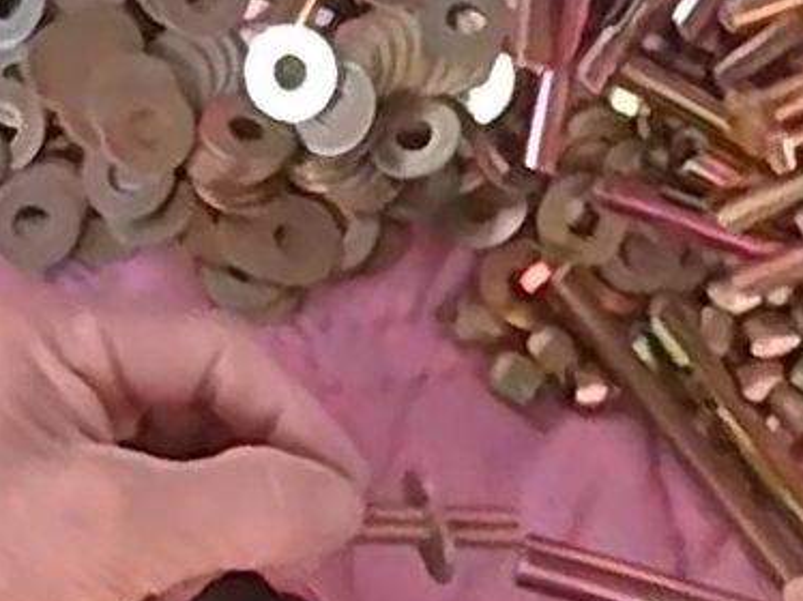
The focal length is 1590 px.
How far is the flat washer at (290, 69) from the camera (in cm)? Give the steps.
Opposite edges: (291, 23), (291, 127)
Actual size ~ 2.7 cm
Size in the image = 127 - 23 = 104 px
Distance from the camera = focal length * actual size / size in the image = 1590 * 2.7 / 104 = 41.3 cm
